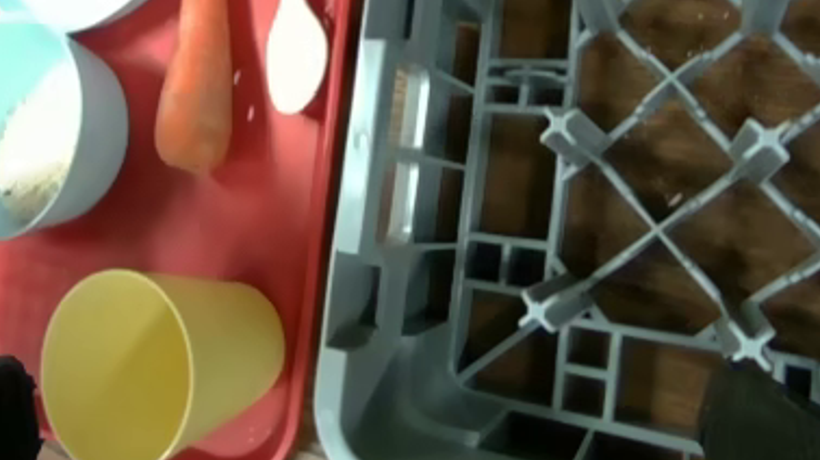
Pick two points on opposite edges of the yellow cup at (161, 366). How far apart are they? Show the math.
Actual size ≈ 7.5 cm
Endpoints: (100, 272), (206, 434)
Apparent size = √((206 − 100)² + (434 − 272)²) = 194 px
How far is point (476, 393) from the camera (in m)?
0.274
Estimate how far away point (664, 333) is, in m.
0.251
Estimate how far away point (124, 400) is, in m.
0.290
